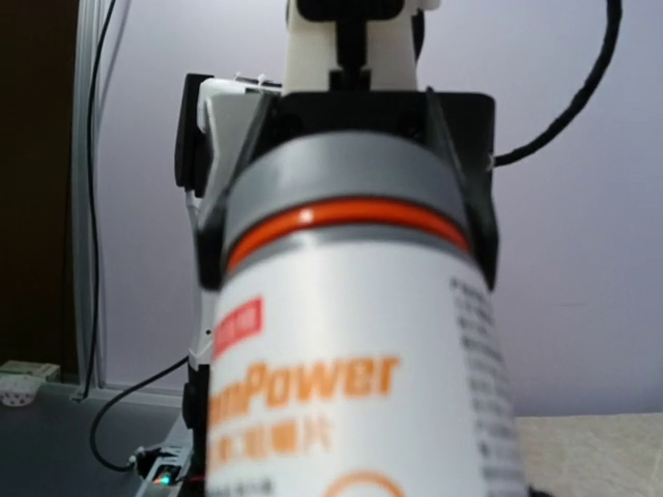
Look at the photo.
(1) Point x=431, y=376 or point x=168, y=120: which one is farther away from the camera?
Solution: point x=168, y=120
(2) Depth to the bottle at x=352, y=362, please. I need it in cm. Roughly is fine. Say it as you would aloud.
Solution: seven centimetres
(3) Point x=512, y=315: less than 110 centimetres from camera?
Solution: yes
